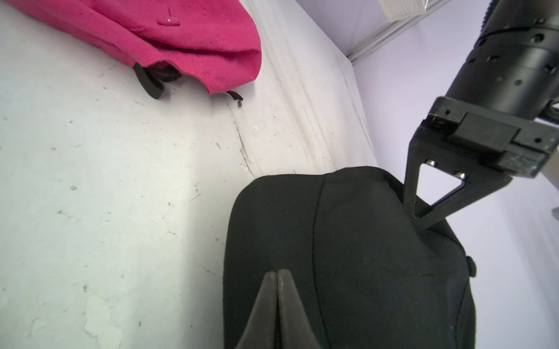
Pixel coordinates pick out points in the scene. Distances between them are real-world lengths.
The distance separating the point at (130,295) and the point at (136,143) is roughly 9.4 cm.
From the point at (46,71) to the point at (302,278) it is 21.1 cm.
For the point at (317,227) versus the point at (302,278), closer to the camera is the point at (302,278).
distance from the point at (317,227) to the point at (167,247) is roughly 11.7 cm
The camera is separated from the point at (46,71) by 12.1 cm.
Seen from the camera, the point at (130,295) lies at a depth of 12.0 cm.
